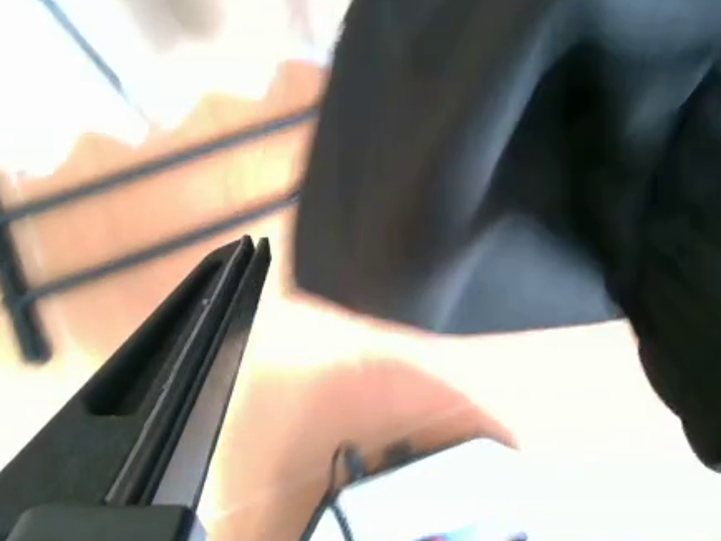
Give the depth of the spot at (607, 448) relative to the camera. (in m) 1.05 metres
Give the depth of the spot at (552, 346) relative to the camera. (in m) 1.09 metres
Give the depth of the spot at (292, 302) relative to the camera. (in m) 1.09 metres
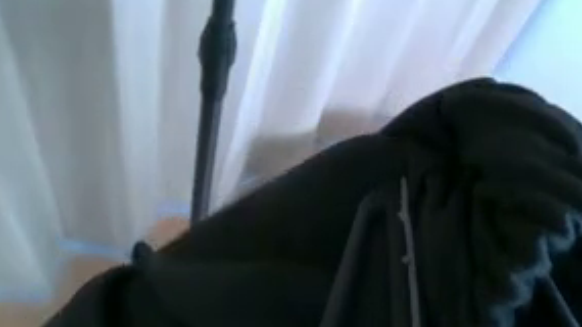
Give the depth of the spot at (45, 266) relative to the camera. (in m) 1.22 metres
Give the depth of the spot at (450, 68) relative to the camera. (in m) 1.58 metres
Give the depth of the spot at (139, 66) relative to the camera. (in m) 0.97 metres
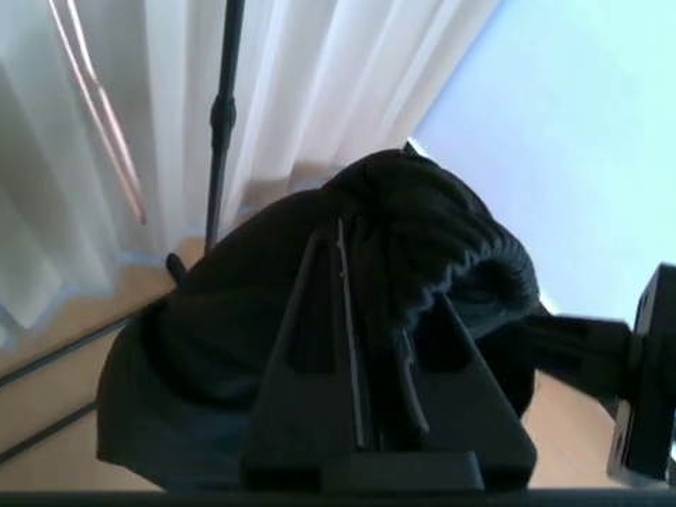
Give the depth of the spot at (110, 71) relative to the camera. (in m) 0.72 metres
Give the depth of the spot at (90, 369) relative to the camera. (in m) 1.15 metres
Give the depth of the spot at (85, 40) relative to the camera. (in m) 0.67 metres
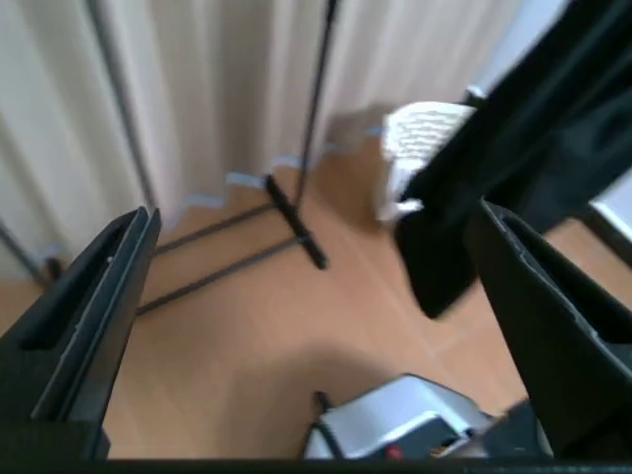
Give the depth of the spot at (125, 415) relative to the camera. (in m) 1.09 metres
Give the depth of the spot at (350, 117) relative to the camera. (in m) 1.54 metres
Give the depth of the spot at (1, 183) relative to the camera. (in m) 0.97 metres
